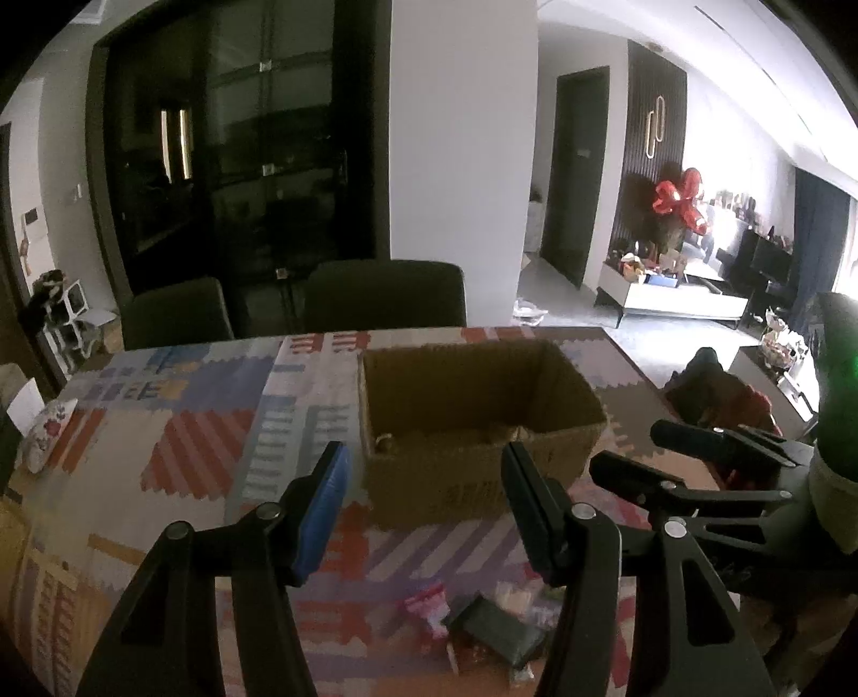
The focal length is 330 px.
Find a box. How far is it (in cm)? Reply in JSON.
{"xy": [442, 410], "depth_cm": 42.8}
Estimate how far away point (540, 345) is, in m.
0.389
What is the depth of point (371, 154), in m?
1.122
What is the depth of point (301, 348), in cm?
62.6
